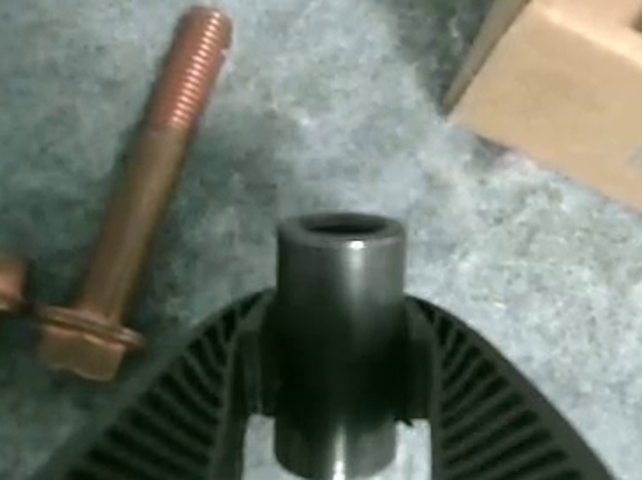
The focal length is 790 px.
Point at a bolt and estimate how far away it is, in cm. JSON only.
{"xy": [85, 340], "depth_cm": 13.3}
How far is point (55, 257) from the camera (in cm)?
14.6
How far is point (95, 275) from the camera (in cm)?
13.9
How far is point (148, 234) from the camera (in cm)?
14.4
